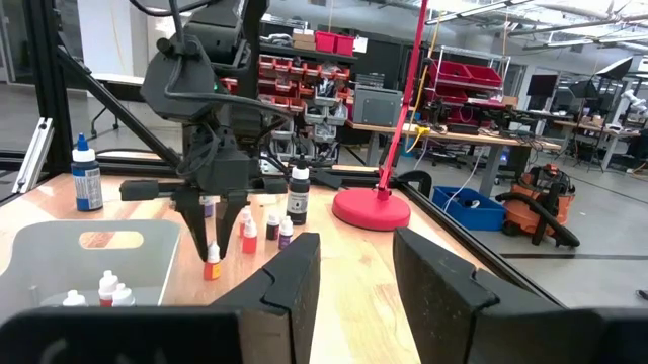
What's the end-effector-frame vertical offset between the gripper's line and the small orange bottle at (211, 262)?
Estimate: 162 mm down.
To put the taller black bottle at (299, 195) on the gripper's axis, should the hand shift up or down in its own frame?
In the gripper's own frame, pointing straight at the taller black bottle at (299, 195) requires the gripper to move down.
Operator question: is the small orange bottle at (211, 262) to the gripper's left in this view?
yes
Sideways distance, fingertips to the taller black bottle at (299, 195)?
It's 54 mm to the left.
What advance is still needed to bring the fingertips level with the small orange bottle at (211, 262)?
The small orange bottle at (211, 262) is 228 mm ahead.
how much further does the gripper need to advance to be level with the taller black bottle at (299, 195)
Looks like 395 mm.
